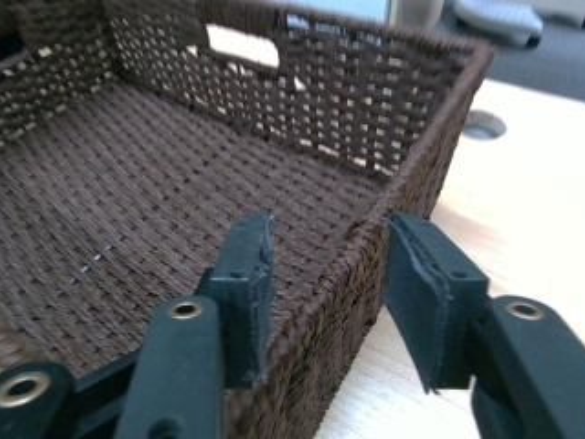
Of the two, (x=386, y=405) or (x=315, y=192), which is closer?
(x=386, y=405)

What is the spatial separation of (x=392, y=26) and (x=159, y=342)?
0.260 m

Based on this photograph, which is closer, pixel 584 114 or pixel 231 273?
pixel 231 273

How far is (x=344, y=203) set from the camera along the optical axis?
30.8cm

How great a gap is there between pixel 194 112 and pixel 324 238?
204mm

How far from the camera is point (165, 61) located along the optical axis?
1.274 feet

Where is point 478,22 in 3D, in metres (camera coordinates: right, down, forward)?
(0.821, -0.870, 1.739)

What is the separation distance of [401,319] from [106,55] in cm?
44.1

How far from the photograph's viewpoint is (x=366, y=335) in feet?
0.775

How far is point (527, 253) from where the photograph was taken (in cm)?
27.5

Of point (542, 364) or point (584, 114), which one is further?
point (584, 114)

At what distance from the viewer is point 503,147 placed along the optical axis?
352 mm

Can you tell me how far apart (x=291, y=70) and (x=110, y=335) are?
0.231 meters

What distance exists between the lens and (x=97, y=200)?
1.064ft

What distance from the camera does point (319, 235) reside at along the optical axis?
0.289 m

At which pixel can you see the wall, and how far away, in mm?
(348, 275), 130 mm

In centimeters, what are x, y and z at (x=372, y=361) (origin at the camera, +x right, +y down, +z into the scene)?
(4.6, 8.2, 22.9)

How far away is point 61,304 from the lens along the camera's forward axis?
26.1 cm
